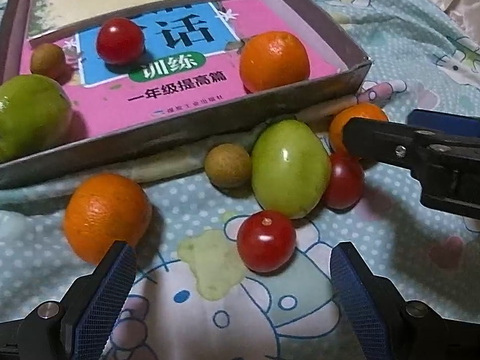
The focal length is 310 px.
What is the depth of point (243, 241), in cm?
13.5
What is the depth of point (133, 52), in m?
0.180
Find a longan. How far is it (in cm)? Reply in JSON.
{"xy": [47, 60], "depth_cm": 16.3}
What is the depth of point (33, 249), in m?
0.115
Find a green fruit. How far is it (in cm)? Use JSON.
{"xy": [24, 116], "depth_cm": 11.4}
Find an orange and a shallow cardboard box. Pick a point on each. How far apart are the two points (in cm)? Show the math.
Orange: pixel (273, 61), depth: about 15.8 cm
Shallow cardboard box: pixel (161, 146), depth: about 14.8 cm
Offset in the image plane: about 7.2 cm
Depth offset = 15.8 - 14.8 = 1.0 cm
Total distance = sqrt(offset in the image plane^2 + depth offset^2) = sqrt(7.2^2 + 1.0^2) = 7.3 cm
